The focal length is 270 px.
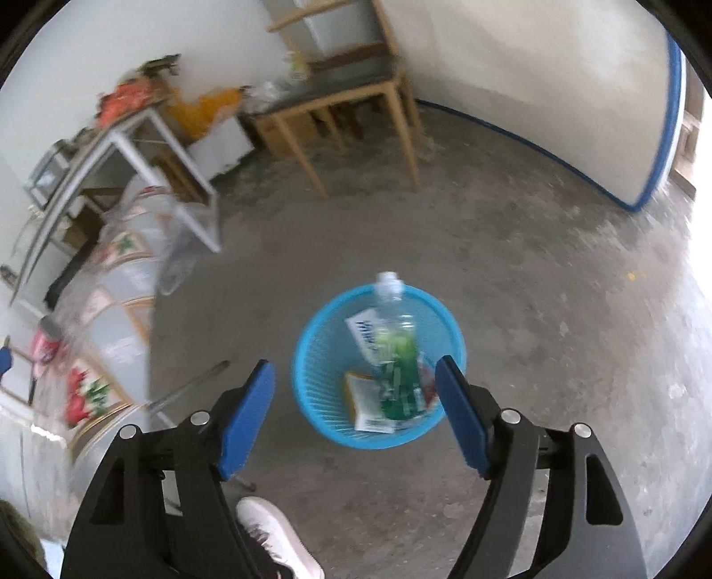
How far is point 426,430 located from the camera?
303 mm

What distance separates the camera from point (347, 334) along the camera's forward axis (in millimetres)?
481

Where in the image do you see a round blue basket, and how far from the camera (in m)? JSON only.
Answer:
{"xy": [318, 352], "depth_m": 0.451}

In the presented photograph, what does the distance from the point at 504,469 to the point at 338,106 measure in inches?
52.69

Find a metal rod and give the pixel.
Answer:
(192,385)

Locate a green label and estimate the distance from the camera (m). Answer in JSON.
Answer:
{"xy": [398, 352], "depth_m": 0.380}

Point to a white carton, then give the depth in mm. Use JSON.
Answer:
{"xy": [363, 332], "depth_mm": 442}

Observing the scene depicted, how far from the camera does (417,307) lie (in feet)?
1.323

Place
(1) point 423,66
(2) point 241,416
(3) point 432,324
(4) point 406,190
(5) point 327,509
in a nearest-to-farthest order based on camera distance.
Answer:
(2) point 241,416 → (3) point 432,324 → (5) point 327,509 → (4) point 406,190 → (1) point 423,66

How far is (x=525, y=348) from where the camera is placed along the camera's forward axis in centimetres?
49.2

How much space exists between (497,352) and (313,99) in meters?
0.791

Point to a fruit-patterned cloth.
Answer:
(111, 285)

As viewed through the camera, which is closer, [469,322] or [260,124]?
[469,322]

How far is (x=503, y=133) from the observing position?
2.899 feet

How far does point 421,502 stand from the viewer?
1.341 feet

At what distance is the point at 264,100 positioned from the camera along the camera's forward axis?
3.813ft

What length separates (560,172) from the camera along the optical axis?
2.259 ft

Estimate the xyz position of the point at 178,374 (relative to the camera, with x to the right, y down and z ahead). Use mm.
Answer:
(-624, 289, 809)

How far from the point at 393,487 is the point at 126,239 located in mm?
700

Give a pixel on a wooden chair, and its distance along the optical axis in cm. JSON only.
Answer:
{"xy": [354, 76], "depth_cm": 59.8}

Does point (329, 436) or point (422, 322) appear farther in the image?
point (422, 322)

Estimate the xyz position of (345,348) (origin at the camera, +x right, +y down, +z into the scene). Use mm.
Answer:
(-13, 97, 489)

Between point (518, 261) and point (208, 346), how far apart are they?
3.164ft
